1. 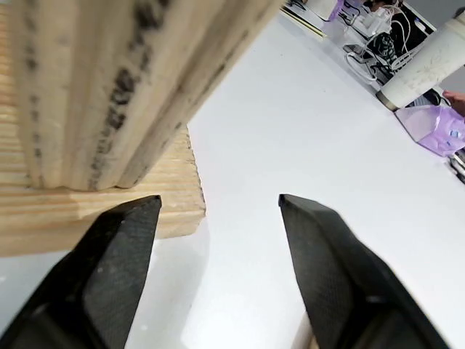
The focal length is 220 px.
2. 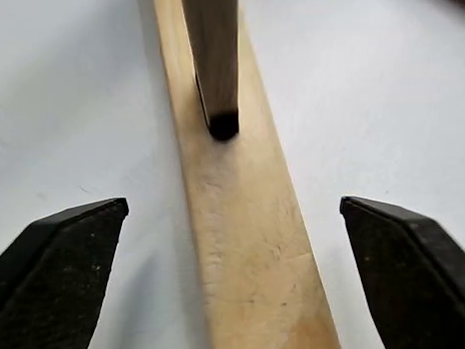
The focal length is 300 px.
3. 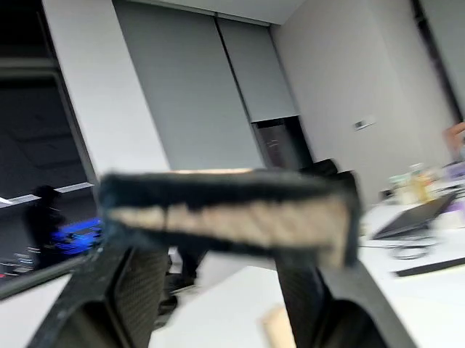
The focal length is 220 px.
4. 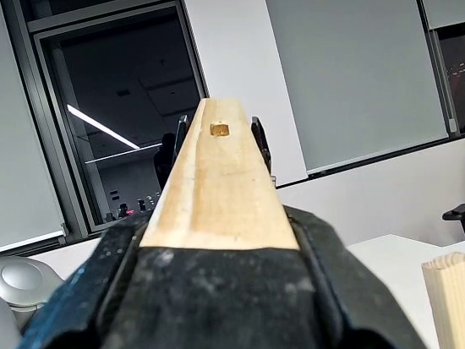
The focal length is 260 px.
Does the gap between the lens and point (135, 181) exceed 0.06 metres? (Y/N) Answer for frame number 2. Y
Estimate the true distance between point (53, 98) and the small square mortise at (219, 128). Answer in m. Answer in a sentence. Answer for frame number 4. The distance from point (53, 98) to the small square mortise at (219, 128) is 1.762 metres.
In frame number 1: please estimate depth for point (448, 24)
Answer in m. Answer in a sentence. The camera sees point (448, 24) at a depth of 0.373 metres.
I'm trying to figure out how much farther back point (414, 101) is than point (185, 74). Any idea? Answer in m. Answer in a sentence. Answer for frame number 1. From the viewpoint, point (414, 101) is farther than point (185, 74) by approximately 0.388 metres.
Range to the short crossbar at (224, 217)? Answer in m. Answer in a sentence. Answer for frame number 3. The z-distance from the camera to the short crossbar at (224, 217) is 0.052 metres.
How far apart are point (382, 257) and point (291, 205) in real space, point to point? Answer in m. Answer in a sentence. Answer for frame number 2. The distance from point (382, 257) to point (291, 205) is 0.035 metres.
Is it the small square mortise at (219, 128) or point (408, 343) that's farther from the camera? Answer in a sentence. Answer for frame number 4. Comparing point (408, 343) and the small square mortise at (219, 128), the more distant object is the small square mortise at (219, 128).
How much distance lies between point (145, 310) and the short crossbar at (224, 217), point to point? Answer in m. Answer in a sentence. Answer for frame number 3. The direct distance between point (145, 310) and the short crossbar at (224, 217) works out to 0.044 metres.
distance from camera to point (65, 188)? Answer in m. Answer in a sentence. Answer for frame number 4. In camera coordinates, point (65, 188) has a depth of 1.461 metres.
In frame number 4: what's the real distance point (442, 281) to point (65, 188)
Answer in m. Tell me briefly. Straight-line distance, point (442, 281) to point (65, 188): 1.691 metres.
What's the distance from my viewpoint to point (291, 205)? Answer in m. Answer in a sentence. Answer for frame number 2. As far as I can tell, point (291, 205) is 0.103 metres from the camera.
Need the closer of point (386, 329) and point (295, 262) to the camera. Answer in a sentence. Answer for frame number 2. In the depth comparison of point (386, 329) and point (295, 262), the closer one is point (386, 329).
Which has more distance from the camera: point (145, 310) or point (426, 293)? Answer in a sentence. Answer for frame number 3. Comparing point (426, 293) with point (145, 310), the object at greater depth is point (426, 293).
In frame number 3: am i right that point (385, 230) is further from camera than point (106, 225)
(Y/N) Y
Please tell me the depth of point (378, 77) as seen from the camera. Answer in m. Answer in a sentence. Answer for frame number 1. The z-distance from the camera to point (378, 77) is 0.565 metres.
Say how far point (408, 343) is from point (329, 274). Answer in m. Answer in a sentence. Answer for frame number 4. distance from point (408, 343) to point (329, 274) is roughly 0.018 metres
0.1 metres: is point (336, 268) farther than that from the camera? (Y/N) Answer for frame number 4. N
